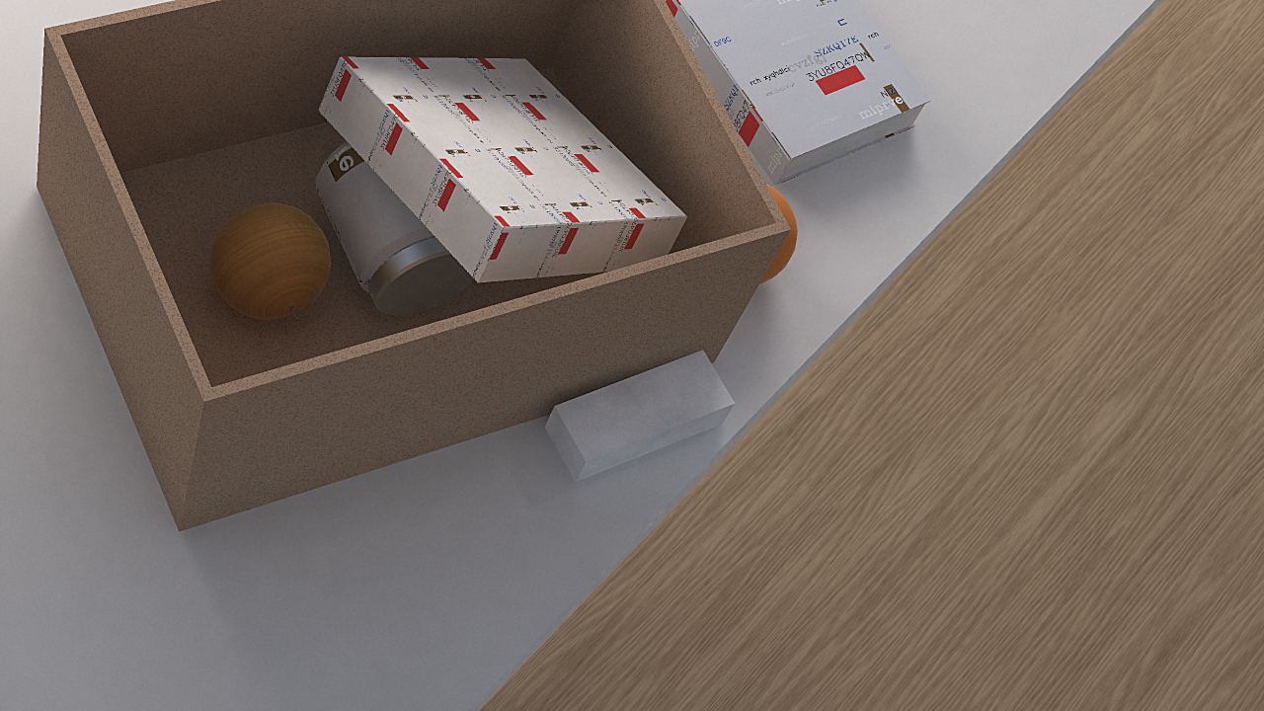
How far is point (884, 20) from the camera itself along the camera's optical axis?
173.1cm

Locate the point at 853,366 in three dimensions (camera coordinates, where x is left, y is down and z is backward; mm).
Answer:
(-235, 12, -2418)

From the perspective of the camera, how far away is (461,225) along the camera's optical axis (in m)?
1.36

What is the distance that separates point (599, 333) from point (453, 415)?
0.10 metres

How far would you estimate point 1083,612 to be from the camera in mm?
2341

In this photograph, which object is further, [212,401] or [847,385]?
[847,385]

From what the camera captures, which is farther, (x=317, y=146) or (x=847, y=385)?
(x=847, y=385)

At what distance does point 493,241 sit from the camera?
1340 mm

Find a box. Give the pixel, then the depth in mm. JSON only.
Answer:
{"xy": [500, 166], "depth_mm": 1394}

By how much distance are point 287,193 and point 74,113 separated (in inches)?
8.56

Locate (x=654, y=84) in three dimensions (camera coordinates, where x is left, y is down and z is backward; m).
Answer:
(-0.015, -0.177, -1.492)

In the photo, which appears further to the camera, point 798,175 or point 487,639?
point 798,175

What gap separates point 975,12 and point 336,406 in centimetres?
68.0

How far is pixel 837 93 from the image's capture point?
164.0cm

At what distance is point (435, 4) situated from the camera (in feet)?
4.88

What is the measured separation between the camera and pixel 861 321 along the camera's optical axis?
244.9 centimetres

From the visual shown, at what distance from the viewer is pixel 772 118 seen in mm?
1614

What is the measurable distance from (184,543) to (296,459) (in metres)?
0.09
